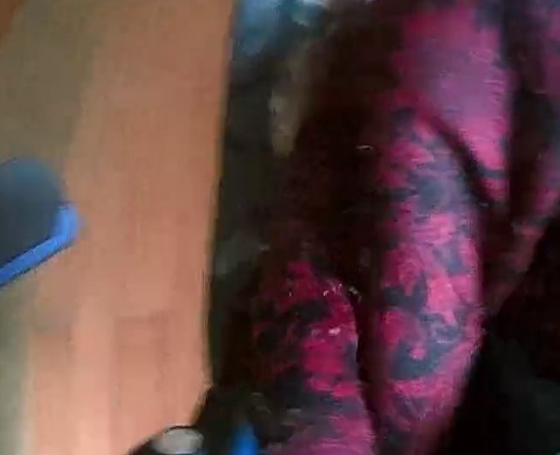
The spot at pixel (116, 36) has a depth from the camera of 1.46 meters.
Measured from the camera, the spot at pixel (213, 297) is 0.28 meters away.
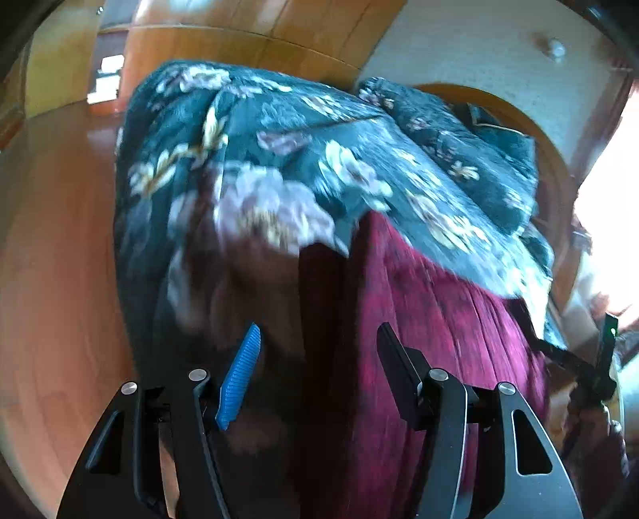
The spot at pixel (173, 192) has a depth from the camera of 0.24 meters.
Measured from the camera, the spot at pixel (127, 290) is 0.18 meters away.
